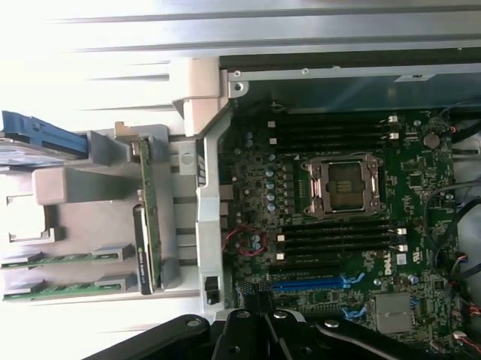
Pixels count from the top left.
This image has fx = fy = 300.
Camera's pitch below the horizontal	87 degrees
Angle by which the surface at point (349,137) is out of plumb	89 degrees
